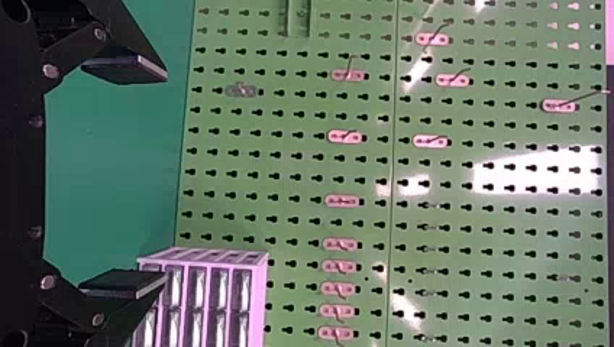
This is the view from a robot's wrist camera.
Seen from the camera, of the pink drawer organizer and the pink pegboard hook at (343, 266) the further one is the pink pegboard hook.
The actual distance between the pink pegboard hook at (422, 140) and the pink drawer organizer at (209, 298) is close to twenty-two inches.
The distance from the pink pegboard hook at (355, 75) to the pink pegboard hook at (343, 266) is eighteen inches.
